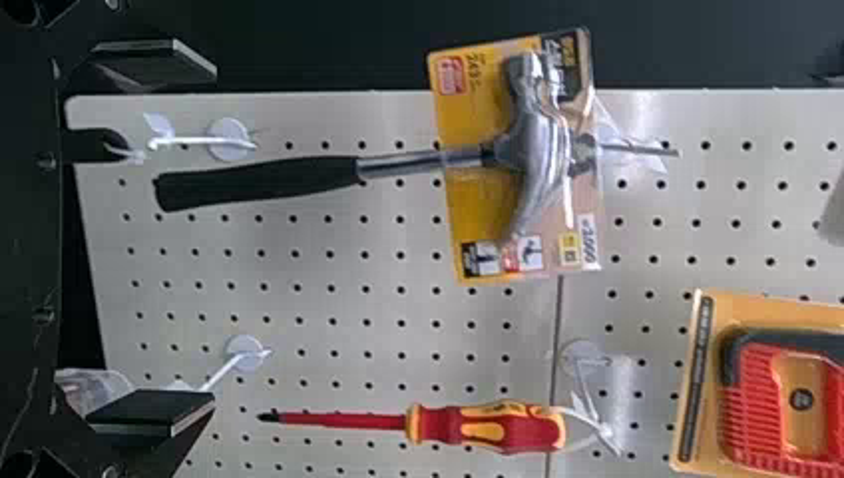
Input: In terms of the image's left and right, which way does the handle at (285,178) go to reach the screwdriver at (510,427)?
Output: right
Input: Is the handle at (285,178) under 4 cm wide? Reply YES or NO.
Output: YES.
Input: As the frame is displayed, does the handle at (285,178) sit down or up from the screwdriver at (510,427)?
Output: up
